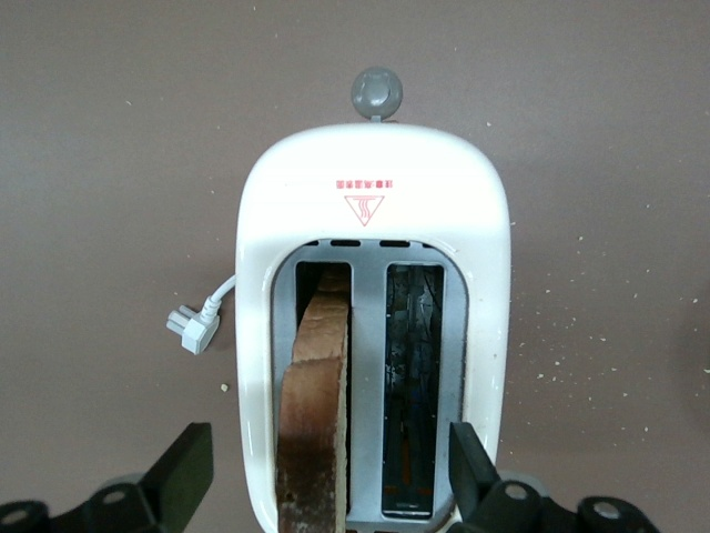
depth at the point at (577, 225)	13 inches
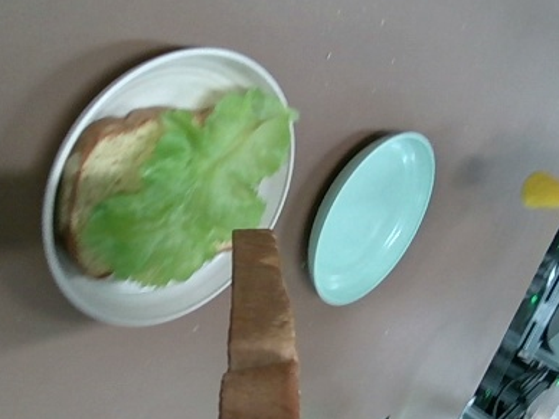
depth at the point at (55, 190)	13 inches
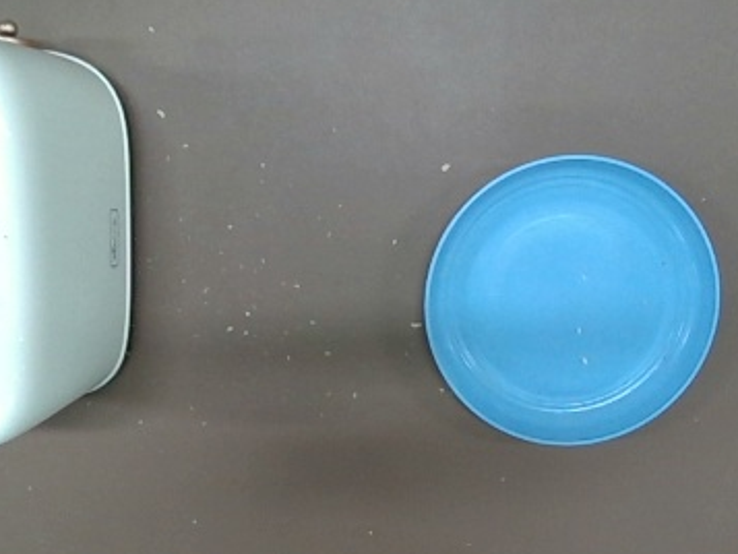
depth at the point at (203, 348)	23 inches
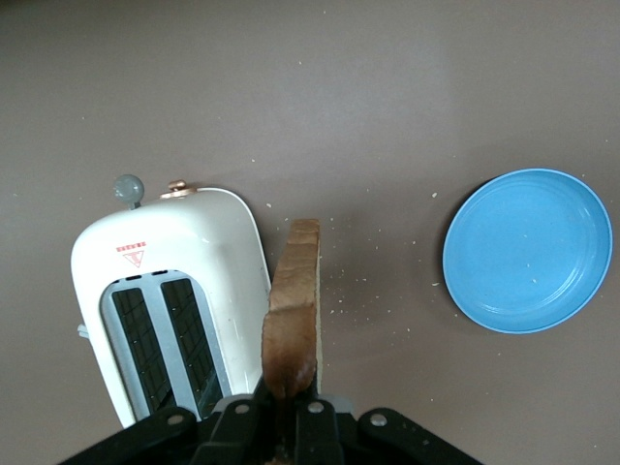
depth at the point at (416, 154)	17 inches
